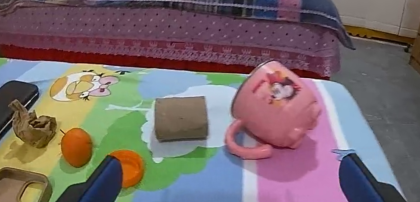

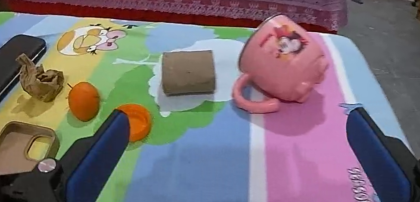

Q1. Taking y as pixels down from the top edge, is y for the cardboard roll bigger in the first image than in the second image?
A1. yes

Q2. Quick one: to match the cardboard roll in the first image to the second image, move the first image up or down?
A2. up

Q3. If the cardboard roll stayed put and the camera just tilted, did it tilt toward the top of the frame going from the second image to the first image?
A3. yes

